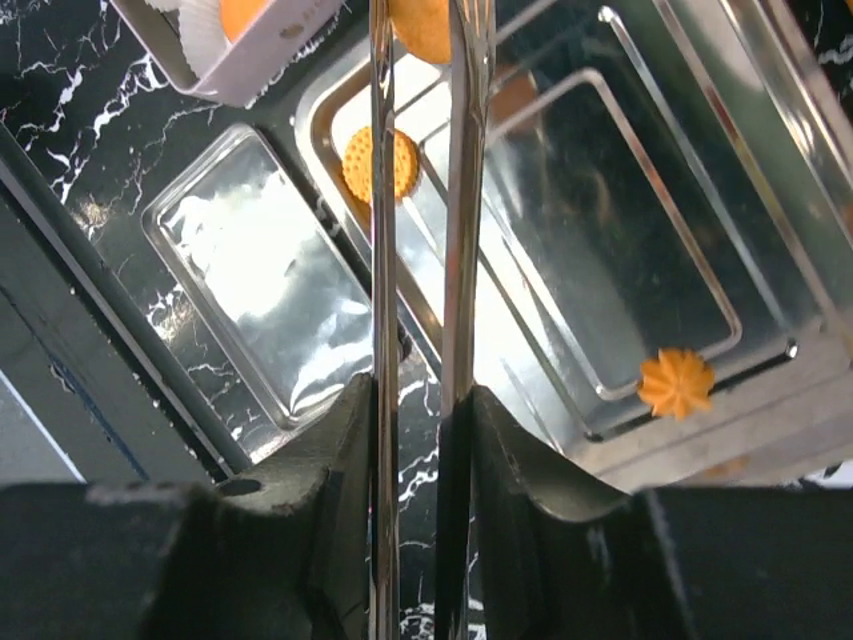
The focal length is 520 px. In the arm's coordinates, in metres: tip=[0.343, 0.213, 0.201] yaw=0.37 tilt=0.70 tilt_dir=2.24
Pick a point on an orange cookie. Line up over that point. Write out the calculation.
Orange cookie: pixel (360, 147)
Going straight down, the gripper lands at: (502, 295)
Error right in the picture ≈ -0.087 m
Error up in the picture ≈ 0.091 m
Picture right, in the arm's axes = (cos(yaw), sin(yaw)) = (cos(0.37), sin(0.37)) = (0.932, 0.362)
Picture up, in the arm's axes = (-sin(yaw), cos(yaw)) = (-0.362, 0.932)
Move = error right · picture right + error up · picture up = -0.087 · (0.932, 0.362) + 0.091 · (-0.362, 0.932) = (-0.114, 0.053) m
Target = tip + move = (0.343, 0.213) + (-0.114, 0.053) = (0.229, 0.266) m
Length of the move = √((-0.114)² + 0.053²) = 0.126 m
Lined up already (within 0.02 m)? 0.126 ≥ 0.02, so no
